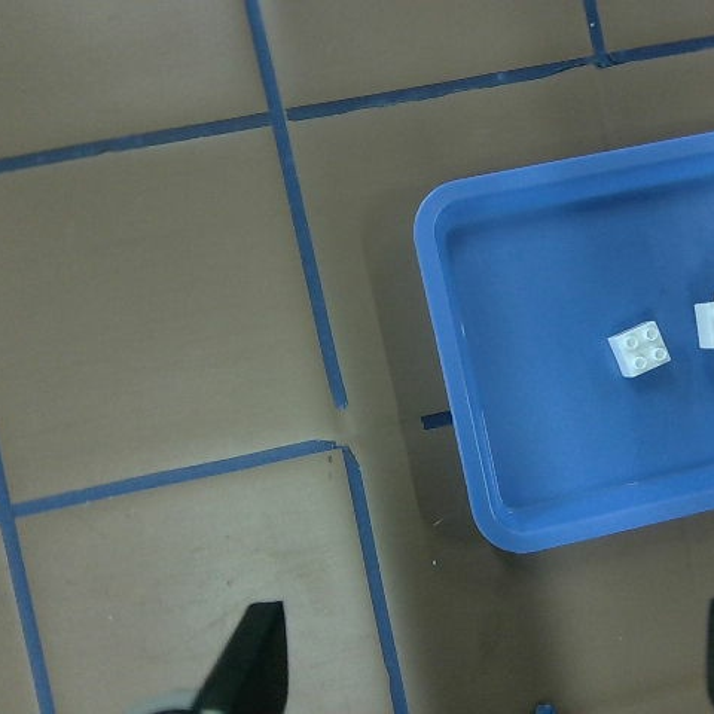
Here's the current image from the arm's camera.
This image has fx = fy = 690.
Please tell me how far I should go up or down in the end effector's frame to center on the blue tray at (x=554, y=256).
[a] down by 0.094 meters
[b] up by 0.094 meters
b

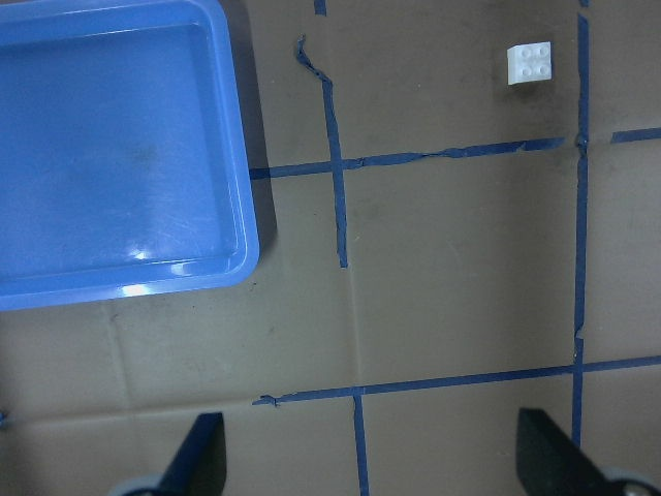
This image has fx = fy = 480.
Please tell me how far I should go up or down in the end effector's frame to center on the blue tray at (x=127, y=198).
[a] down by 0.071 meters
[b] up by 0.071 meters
b

